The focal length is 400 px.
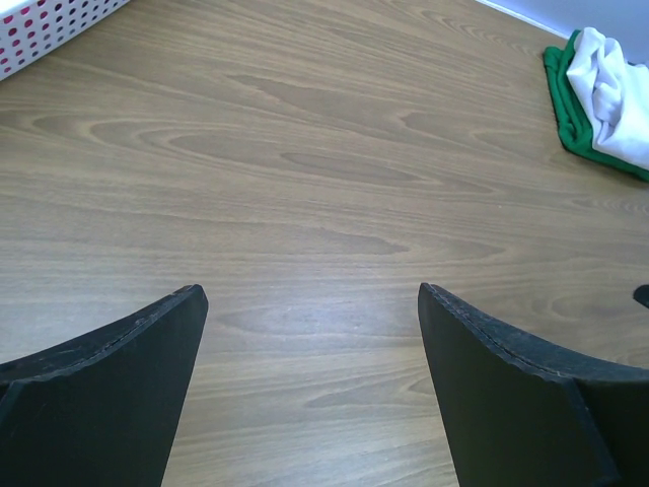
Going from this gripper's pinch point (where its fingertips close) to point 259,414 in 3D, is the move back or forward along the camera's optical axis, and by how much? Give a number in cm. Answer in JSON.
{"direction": "forward", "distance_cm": 14.2}

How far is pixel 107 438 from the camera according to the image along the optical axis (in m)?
0.084

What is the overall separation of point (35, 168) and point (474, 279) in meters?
0.395

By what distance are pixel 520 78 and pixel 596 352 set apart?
378mm

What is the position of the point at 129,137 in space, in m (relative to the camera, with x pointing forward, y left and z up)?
(0.308, 0.155, 0.087)

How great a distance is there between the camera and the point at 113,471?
0.284 feet

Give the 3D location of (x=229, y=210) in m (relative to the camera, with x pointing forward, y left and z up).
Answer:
(0.326, 0.080, 0.032)

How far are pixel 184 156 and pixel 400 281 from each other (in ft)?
0.723

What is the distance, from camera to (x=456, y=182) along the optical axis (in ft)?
1.457

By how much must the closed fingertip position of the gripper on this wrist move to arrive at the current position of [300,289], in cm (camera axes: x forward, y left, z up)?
(18.3, 1.6, -1.7)

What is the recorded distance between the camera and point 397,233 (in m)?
0.390

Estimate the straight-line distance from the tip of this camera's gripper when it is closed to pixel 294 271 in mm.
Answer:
186

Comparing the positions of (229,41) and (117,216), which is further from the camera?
(229,41)

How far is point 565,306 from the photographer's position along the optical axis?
0.464 meters

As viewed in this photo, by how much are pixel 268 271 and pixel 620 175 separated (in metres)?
0.579

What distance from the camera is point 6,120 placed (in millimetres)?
276

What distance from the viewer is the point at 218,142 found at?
338mm

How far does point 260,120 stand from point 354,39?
0.170 m

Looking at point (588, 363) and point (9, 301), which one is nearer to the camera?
point (588, 363)

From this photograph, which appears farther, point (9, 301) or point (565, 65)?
point (565, 65)

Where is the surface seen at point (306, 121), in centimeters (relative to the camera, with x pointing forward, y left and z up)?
(38.3, 2.0, 12.4)

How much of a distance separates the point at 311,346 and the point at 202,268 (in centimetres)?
10.7

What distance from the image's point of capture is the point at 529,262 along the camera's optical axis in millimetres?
459

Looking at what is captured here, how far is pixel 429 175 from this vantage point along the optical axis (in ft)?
1.410

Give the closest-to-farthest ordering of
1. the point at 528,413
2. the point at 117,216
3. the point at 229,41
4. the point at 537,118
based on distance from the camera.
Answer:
the point at 528,413
the point at 117,216
the point at 229,41
the point at 537,118

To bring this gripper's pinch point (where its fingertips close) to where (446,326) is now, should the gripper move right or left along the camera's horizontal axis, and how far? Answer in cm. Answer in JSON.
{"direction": "right", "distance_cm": 4.1}

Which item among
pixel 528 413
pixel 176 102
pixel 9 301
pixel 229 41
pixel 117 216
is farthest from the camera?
pixel 229 41
